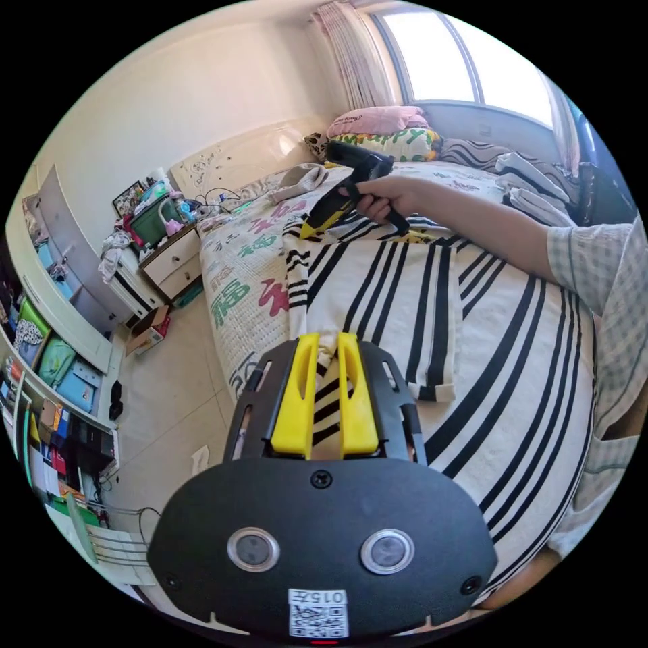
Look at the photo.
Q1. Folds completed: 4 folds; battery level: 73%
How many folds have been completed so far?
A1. 4 folds have been completed.

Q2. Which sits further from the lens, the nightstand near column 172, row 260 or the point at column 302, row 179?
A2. the nightstand near column 172, row 260

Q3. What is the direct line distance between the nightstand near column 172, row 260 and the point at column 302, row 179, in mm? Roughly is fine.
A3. 1130 mm

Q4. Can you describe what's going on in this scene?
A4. This is a bright bedroom where someone is reaching over a bed with a black and yellow hand-held gripper. A second gripper with yellow jaws is in the foreground, and there is fabric spread over the bed. Shelves and a cluttered cabinet stand along the left side of the room.

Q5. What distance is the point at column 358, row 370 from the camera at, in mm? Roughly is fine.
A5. 91 mm

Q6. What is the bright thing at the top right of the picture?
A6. It is a window with daylight coming through it.

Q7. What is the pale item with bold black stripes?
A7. It is a large piece of striped fabric, which looks like a sheet or cover.

